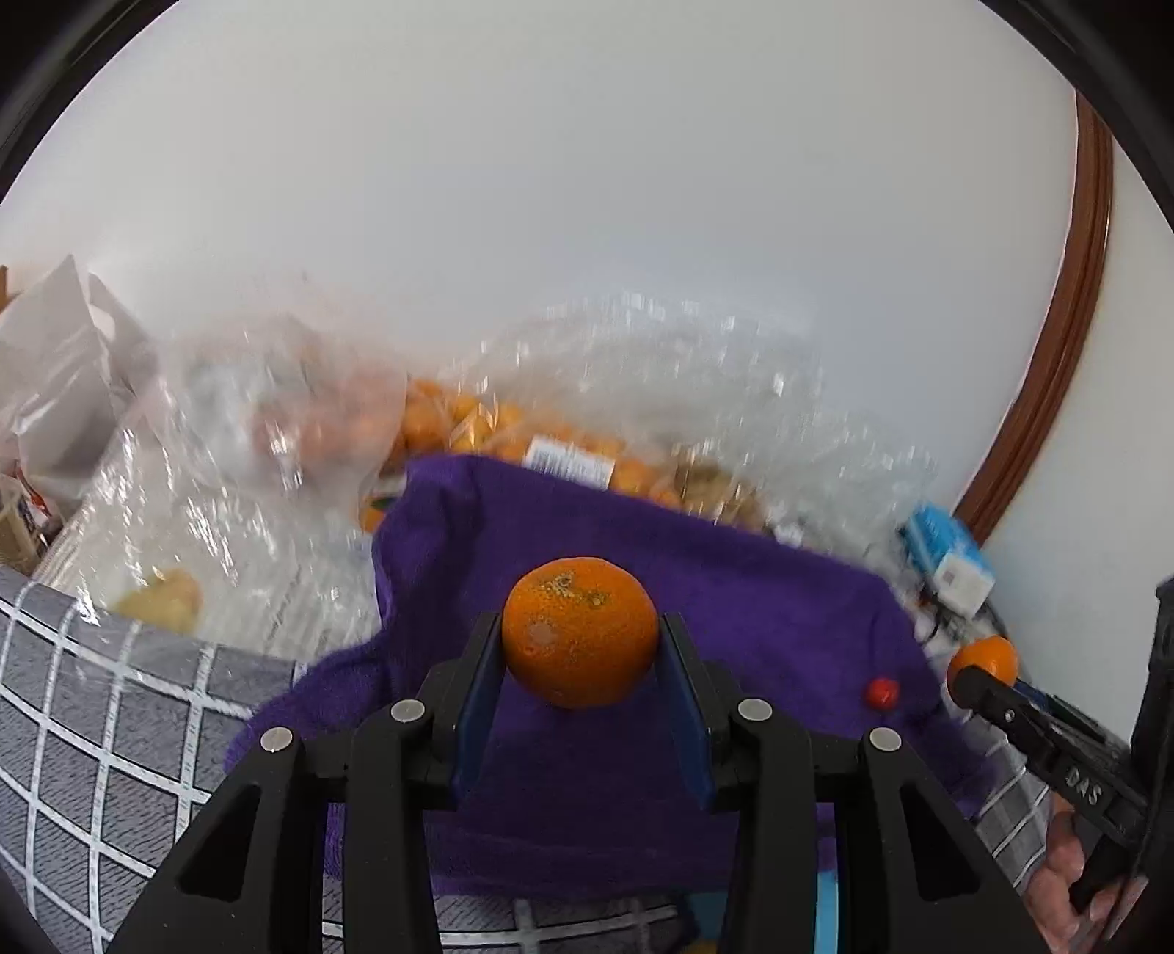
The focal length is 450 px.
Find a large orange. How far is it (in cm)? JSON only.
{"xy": [580, 630], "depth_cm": 10.0}
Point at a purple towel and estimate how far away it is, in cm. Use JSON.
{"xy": [580, 806], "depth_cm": 14.5}
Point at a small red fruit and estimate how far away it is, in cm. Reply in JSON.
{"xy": [882, 693], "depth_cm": 21.5}
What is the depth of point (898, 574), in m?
0.380
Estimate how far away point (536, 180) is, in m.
0.273
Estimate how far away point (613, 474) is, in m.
0.294
